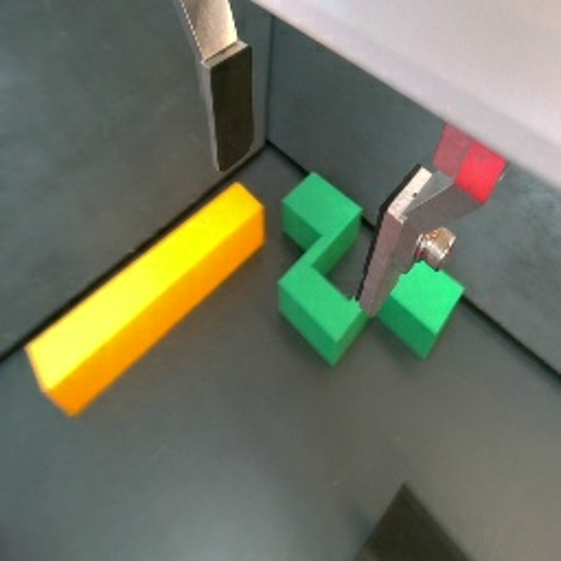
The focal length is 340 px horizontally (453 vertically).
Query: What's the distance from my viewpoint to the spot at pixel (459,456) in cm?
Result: 24.0
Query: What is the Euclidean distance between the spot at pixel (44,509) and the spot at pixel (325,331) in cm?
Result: 21.6
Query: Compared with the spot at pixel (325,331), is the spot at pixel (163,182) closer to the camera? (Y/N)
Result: N
